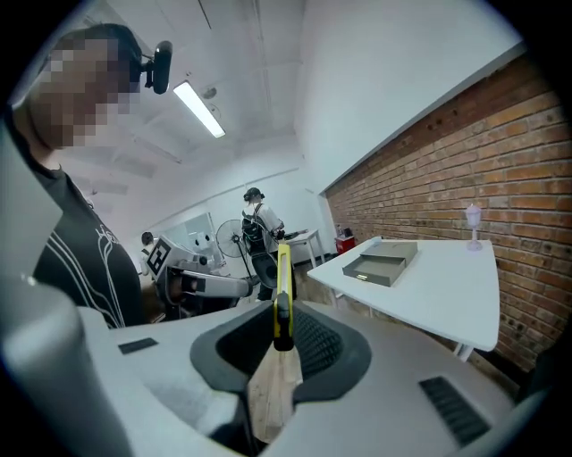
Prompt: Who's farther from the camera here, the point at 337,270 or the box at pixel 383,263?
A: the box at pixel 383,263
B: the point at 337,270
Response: B

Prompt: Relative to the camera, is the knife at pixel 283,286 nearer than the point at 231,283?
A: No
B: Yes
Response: B

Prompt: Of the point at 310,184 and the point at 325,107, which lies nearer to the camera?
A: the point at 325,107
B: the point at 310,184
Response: A

